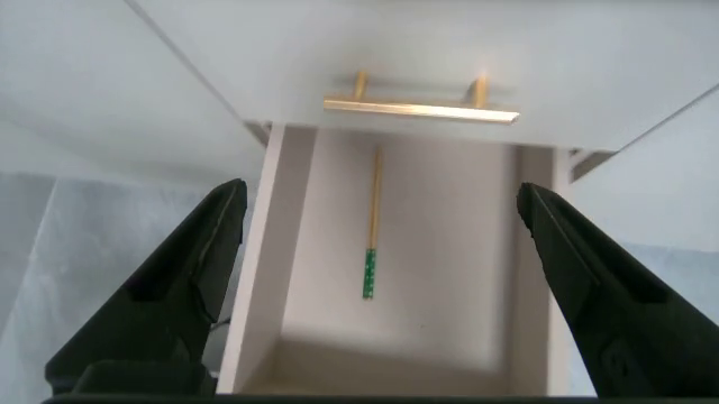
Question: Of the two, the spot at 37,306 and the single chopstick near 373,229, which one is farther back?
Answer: spot at 37,306

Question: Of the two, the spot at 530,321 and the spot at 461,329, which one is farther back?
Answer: spot at 461,329

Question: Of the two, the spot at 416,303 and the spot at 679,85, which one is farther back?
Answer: spot at 416,303

